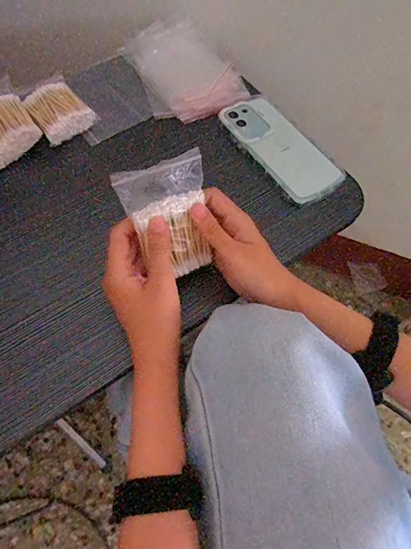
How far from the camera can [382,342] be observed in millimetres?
304

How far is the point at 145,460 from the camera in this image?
0.262m

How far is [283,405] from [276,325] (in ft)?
0.190

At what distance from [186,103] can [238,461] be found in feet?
1.311

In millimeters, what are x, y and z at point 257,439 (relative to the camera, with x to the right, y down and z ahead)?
(36, 115, 252)

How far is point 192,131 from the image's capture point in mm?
460

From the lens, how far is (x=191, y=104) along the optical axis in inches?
17.78

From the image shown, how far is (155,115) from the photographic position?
462 mm

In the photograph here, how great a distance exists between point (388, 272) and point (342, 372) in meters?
0.651

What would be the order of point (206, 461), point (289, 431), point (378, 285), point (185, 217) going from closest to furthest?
point (289, 431) < point (206, 461) < point (185, 217) < point (378, 285)

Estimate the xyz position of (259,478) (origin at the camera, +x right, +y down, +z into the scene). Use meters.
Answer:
(0.037, 0.138, 0.247)

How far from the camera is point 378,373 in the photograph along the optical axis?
0.307 meters

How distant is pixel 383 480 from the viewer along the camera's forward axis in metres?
0.276

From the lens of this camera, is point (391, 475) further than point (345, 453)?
Yes

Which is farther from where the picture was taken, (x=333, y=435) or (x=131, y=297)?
(x=131, y=297)

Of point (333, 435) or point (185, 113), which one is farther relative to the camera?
point (185, 113)

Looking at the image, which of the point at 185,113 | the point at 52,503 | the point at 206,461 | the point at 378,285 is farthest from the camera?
the point at 378,285

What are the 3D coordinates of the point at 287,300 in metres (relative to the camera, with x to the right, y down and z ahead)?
(0.072, 0.023, 0.316)

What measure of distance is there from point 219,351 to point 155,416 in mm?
69

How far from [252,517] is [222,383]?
89 mm

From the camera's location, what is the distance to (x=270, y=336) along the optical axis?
0.885ft

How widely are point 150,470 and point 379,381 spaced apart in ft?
0.652

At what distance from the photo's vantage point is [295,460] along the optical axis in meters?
0.243
